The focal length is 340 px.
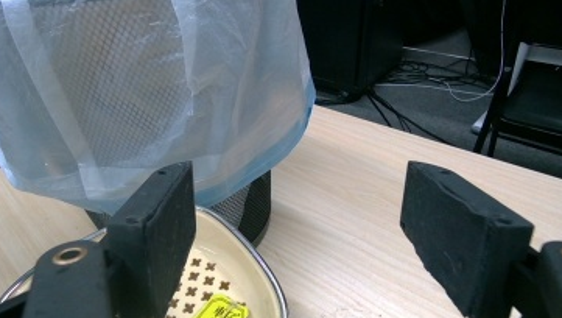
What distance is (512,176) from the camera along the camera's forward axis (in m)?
0.445

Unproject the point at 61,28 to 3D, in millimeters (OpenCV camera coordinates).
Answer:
(-109, -65, 164)

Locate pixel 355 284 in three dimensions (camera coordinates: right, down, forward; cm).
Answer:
(7.2, 12.1, 32.8)

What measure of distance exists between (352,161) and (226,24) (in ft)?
1.099

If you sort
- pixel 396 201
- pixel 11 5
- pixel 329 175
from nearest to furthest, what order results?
pixel 11 5
pixel 396 201
pixel 329 175

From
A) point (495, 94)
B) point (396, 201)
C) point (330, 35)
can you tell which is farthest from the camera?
point (330, 35)

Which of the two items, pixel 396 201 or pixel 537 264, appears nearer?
pixel 537 264

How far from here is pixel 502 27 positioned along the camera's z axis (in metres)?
1.881

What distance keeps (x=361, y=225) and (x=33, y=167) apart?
31.6 centimetres

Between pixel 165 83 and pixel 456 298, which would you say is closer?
pixel 456 298

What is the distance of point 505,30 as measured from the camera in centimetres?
187.6

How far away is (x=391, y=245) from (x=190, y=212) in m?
0.313

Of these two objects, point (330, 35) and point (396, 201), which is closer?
point (396, 201)

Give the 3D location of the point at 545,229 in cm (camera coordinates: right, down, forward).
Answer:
(28.5, 7.7, 37.3)

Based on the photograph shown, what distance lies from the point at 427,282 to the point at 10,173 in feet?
1.189

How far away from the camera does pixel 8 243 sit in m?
0.387

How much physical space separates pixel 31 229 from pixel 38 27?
1.130 ft

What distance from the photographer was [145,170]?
0.222 m

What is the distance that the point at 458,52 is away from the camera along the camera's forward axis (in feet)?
7.303

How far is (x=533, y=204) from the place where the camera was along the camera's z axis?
0.403 metres

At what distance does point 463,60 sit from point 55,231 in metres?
2.421

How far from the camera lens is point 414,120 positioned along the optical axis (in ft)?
5.958

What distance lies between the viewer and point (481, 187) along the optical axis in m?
0.432
